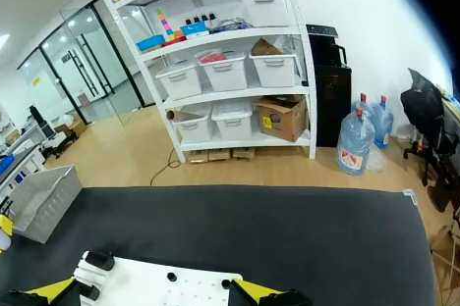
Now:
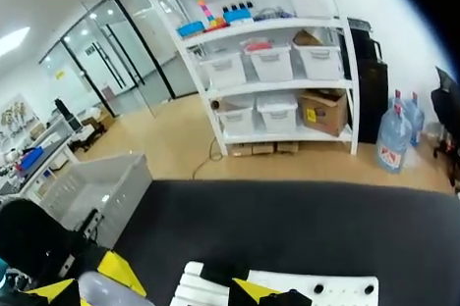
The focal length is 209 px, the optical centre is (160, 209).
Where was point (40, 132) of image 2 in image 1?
[15, 139]
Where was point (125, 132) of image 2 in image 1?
[95, 140]
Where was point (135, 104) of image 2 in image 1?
[106, 112]
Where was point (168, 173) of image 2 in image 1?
[129, 179]
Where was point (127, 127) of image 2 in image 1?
[97, 135]
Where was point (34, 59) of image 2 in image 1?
[13, 65]
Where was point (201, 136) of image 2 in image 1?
[163, 144]
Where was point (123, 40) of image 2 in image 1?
[96, 50]
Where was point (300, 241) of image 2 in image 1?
[171, 236]
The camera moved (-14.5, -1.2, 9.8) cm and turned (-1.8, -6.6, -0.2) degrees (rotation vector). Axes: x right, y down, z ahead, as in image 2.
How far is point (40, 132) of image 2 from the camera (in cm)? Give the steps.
Same point in image 1: (15, 139)
Lens distortion: too large to triangulate
Estimated depth ≈ 370.5 cm
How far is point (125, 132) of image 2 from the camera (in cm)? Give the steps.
Same point in image 1: (95, 140)
Lens distortion: too large to triangulate
Estimated depth ≈ 321.6 cm
